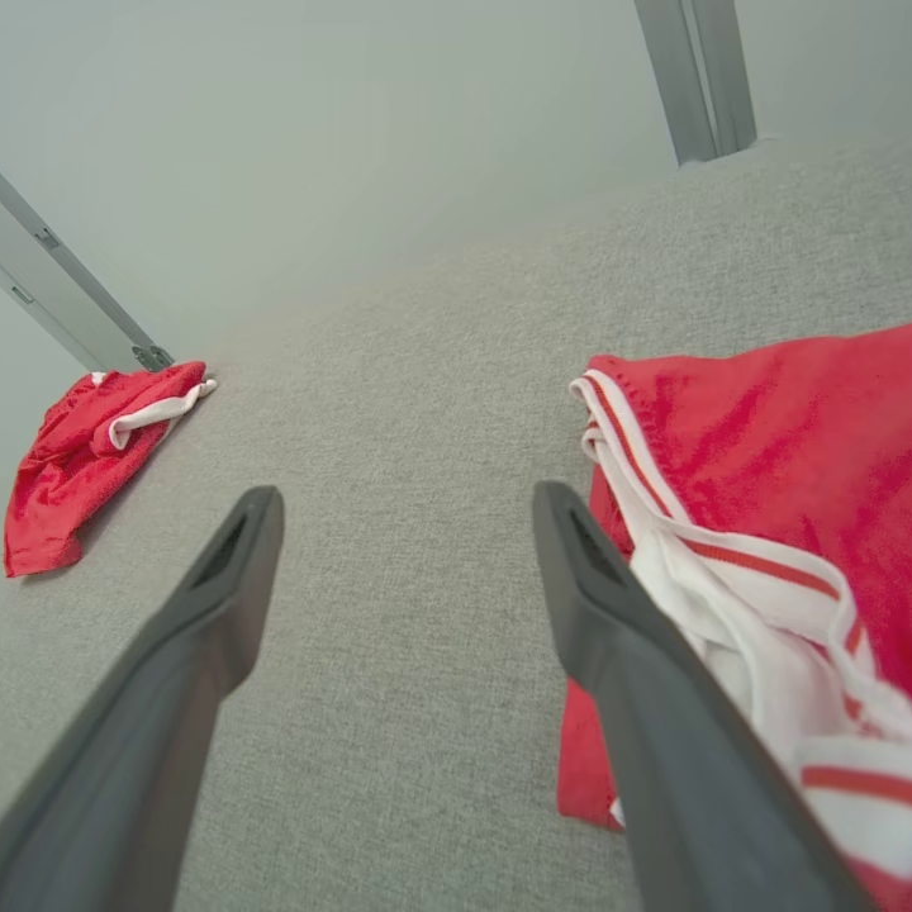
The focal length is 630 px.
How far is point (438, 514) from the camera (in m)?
0.269
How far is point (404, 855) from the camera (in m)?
0.195
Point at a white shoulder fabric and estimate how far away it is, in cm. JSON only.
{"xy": [165, 409], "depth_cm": 48.4}
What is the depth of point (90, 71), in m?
0.828
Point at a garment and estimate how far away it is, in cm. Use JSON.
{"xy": [104, 428], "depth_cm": 49.3}
